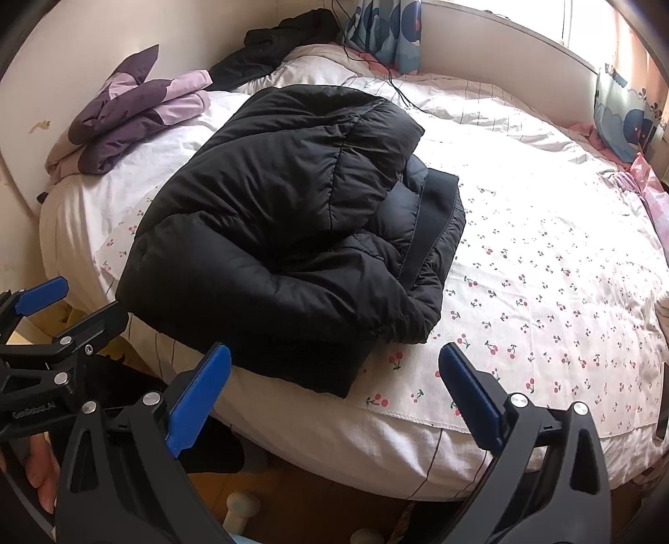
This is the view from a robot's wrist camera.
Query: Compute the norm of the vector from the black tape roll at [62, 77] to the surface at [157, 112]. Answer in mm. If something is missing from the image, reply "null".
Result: null
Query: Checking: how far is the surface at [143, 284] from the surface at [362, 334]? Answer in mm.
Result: Approximately 212 mm.
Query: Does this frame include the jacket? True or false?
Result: True.
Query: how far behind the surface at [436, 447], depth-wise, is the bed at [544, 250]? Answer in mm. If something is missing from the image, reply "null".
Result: Approximately 136 mm.
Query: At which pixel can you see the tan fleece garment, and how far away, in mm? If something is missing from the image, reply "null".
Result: null
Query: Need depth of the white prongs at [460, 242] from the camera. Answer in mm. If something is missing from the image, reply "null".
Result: null
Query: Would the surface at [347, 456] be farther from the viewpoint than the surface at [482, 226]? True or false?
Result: False.
